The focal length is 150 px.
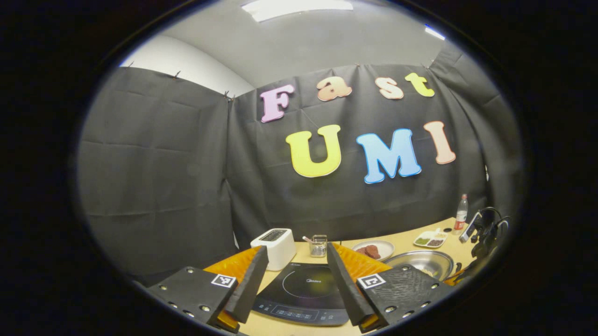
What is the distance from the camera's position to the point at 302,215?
900mm

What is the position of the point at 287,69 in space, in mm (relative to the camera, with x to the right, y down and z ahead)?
(-186, -1854, 1881)

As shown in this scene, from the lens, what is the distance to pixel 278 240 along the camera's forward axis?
1.881 ft

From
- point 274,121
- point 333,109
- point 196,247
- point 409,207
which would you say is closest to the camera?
point 196,247

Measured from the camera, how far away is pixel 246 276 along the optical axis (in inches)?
3.13

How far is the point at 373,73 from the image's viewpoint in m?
0.784

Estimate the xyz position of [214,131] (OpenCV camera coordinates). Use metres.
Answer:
(-0.673, -0.355, 1.029)

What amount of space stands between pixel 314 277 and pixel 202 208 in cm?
76.4

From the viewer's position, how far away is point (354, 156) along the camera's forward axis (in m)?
0.835

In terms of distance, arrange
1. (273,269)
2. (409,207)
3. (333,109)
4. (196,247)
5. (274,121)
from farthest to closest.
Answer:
(274,121)
(333,109)
(409,207)
(196,247)
(273,269)

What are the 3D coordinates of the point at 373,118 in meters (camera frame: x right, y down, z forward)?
(0.468, -0.370, 0.801)

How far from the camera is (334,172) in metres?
0.866

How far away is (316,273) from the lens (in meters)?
0.424

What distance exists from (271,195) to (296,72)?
224.9cm

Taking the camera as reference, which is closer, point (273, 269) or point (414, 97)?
point (273, 269)

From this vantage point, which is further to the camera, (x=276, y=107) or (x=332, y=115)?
(x=276, y=107)

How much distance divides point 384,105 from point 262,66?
2.070 m

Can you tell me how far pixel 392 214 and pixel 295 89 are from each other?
119.8 cm

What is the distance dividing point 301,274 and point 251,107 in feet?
4.356

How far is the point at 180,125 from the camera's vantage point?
73.8 cm

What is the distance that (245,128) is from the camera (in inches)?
42.97

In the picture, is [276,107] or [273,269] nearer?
[273,269]

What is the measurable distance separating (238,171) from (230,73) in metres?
2.014
